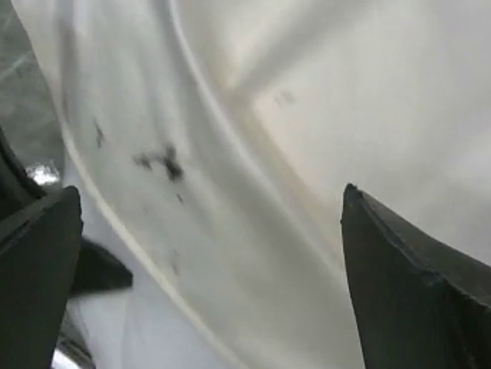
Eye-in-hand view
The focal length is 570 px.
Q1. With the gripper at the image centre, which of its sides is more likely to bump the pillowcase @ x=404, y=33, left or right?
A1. Right.

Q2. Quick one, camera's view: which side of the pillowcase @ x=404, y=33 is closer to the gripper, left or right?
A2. Left.

